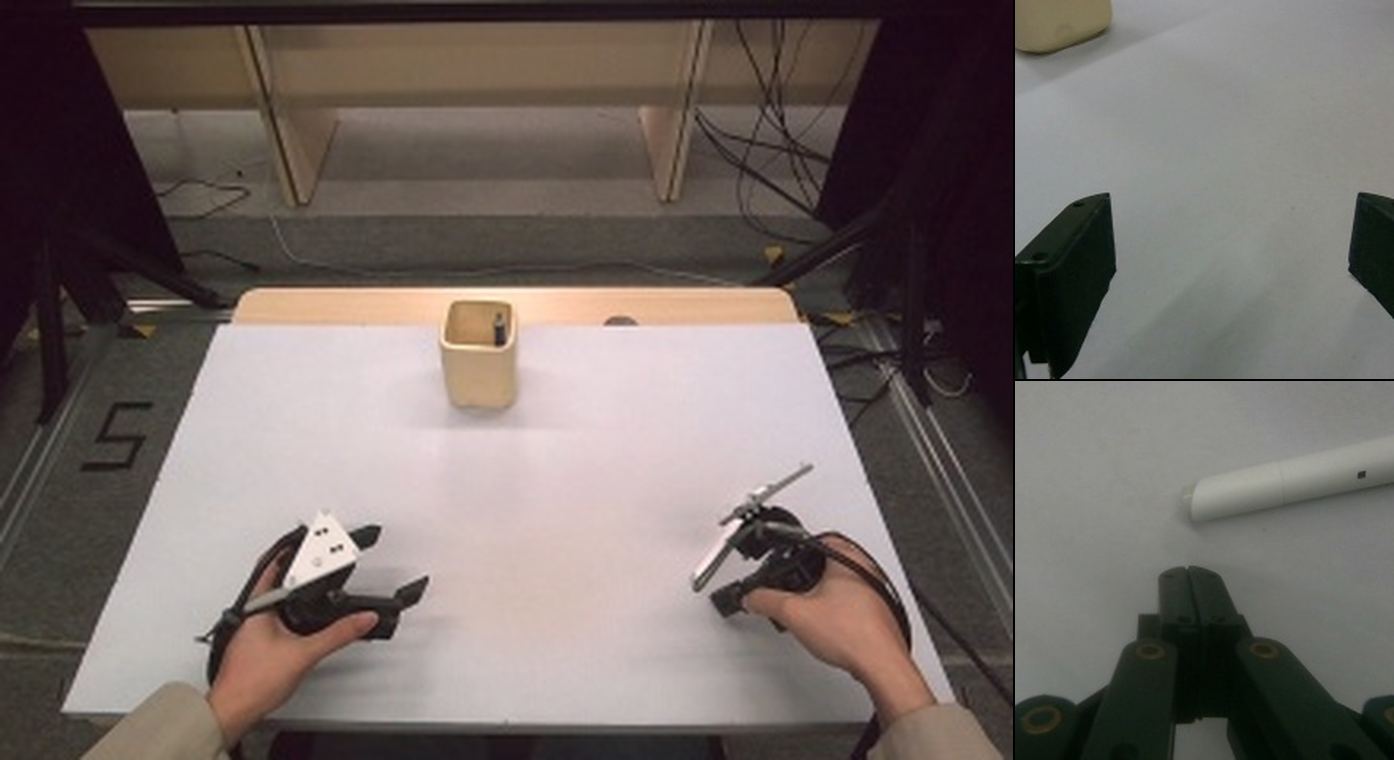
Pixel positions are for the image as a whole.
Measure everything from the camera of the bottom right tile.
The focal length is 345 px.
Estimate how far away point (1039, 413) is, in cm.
13.2
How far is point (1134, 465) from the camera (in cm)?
12.4
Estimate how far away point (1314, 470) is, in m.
0.098
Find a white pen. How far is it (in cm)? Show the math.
Location: (1333, 468)
Edges: (1335, 448), (1344, 492)
Size in the image = sqrt((1344 - 1335)^2 + (492 - 448)^2) = 45 px
Actual size: about 1.3 cm
Distance from the camera = focal length * actual size / size in the image = 345 * 1.3 / 45 = 10.0 cm
